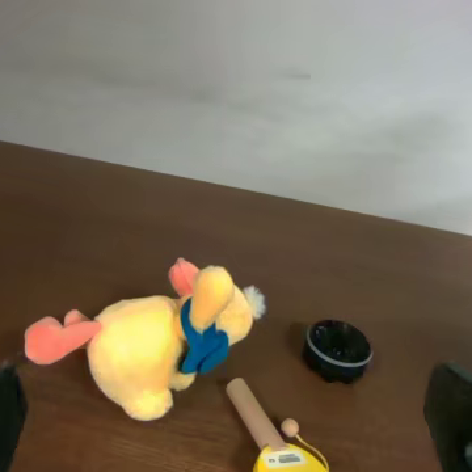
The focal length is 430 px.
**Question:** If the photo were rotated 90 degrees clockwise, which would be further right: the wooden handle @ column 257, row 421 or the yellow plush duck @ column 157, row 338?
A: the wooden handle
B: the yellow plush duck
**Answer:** B

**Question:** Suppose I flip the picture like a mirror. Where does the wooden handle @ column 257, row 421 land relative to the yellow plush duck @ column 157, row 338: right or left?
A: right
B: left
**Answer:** B

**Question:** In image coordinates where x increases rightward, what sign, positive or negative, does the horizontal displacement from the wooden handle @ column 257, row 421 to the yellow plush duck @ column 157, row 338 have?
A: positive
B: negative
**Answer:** B

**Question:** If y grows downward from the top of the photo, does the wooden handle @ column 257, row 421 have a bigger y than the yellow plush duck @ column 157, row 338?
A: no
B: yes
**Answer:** B

